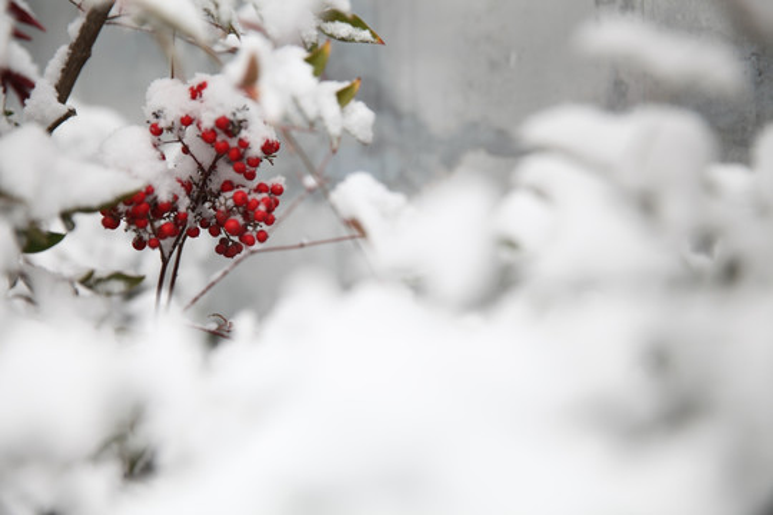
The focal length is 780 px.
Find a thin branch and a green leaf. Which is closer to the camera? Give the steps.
Thin branch: pixel (265, 251), depth ~ 46.9 cm
Green leaf: pixel (347, 27), depth ~ 39.2 cm
Compare the depths: 39.2 < 46.9
Answer: green leaf
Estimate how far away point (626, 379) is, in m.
0.24
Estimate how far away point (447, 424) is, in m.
0.26
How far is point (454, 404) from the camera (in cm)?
26.1
